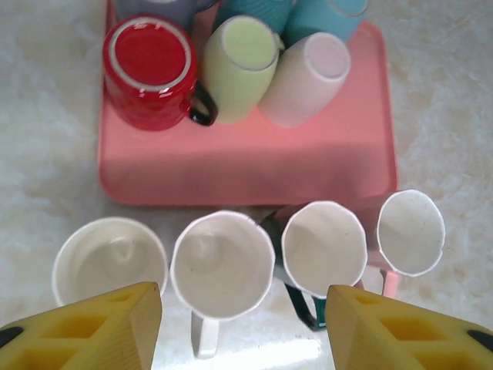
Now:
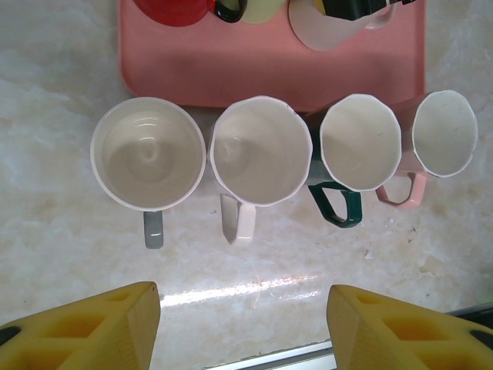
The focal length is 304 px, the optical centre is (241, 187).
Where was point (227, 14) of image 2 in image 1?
[202, 118]
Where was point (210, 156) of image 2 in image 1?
[171, 273]
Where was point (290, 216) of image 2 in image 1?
[269, 309]
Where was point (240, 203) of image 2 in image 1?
[202, 318]
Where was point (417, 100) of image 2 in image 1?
[381, 200]
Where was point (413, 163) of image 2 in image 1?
[382, 262]
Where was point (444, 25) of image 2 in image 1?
[411, 113]
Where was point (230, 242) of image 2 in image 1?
[195, 355]
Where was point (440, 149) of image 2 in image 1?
[412, 242]
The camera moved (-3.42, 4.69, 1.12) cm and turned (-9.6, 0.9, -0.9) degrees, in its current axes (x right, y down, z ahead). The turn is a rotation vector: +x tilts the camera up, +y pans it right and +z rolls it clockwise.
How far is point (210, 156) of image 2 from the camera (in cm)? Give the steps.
Match in image 1: (171, 273)
Lens distortion: small
Corrected for the turn = (171, 273) rotated by (9.6, -0.9, 0.9) degrees = (167, 219)
Disparity in y = 219 − 156 = 63 px
Pixels from centre = 219 − 187 = 32 px
Depth = (focal length × move down − pixels from centre × move ahead) ÷ disparity = (304 × 4.69 − 32 × 1.12) ÷ 63 = (1425.76 − 35.84) ÷ 63 = 1389.92 ÷ 63 = 22.1 cm
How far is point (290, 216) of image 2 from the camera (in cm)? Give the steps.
Match in image 1: (269, 309)
Lens distortion: small
Corrected for the turn = (269, 309) rotated by (9.6, -0.9, 0.9) degrees = (261, 253)
Disparity in y = 253 − 216 = 37 px
Pixels from centre = 253 − 187 = 66 px
Depth = (focal length × move down − pixels from centre × move ahead) ÷ disparity = (304 × 4.69 − 66 × 1.12) ÷ 37 = (1425.76 − 73.92) ÷ 37 = 1351.84 ÷ 37 = 36.5 cm
